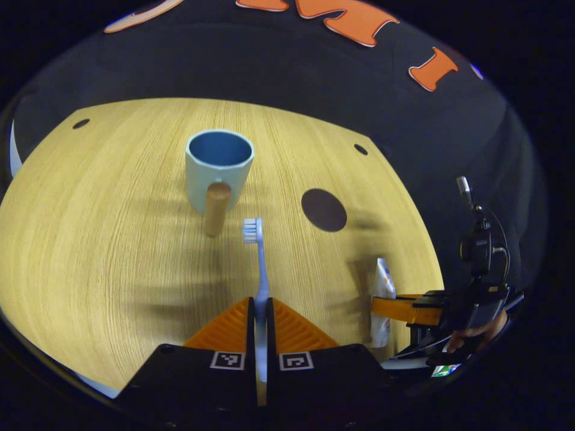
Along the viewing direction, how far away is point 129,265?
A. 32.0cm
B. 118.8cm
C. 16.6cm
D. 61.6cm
C

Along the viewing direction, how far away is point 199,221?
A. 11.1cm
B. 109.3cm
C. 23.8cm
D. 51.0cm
C

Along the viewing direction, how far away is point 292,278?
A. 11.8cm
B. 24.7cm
B

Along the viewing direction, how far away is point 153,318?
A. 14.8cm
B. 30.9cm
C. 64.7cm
A

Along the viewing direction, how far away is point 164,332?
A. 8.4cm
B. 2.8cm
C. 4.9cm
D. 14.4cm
D

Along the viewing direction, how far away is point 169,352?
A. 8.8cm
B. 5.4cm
B

